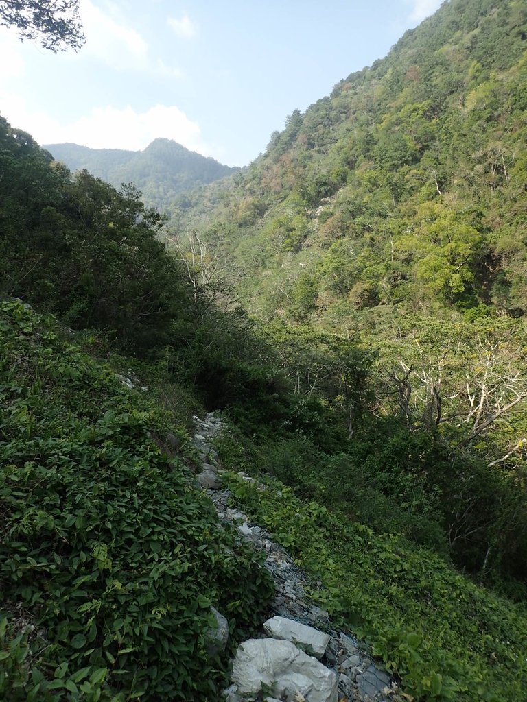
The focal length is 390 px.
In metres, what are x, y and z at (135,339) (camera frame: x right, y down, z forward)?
(-3.63, -0.34, 10.97)

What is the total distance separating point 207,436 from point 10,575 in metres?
5.15

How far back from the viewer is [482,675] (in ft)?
10.2

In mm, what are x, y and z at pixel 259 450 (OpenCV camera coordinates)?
(-93, 2071, 8031)

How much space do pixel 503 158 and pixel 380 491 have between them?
36943mm

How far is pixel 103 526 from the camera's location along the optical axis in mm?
2662

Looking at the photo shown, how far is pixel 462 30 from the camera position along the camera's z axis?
71.8 meters

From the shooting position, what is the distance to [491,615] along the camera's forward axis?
502 centimetres

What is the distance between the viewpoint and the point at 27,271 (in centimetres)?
884

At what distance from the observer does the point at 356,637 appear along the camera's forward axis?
10.1 ft

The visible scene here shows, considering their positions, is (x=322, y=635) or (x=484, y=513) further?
(x=484, y=513)

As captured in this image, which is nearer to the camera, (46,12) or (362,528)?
(362,528)

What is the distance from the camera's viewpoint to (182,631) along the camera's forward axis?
7.34ft

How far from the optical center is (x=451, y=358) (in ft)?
46.1

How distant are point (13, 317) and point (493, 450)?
13.2m

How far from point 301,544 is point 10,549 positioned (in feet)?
9.85

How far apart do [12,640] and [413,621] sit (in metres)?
3.45

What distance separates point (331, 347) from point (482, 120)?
36.1 meters

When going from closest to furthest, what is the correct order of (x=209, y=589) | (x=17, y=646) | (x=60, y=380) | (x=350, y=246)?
1. (x=17, y=646)
2. (x=209, y=589)
3. (x=60, y=380)
4. (x=350, y=246)

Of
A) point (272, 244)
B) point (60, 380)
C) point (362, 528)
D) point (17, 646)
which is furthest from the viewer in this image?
point (272, 244)

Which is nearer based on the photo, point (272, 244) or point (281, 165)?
point (272, 244)

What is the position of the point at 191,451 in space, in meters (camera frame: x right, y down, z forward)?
(-0.98, 1.36, 5.25)

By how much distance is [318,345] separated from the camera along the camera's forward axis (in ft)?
60.6
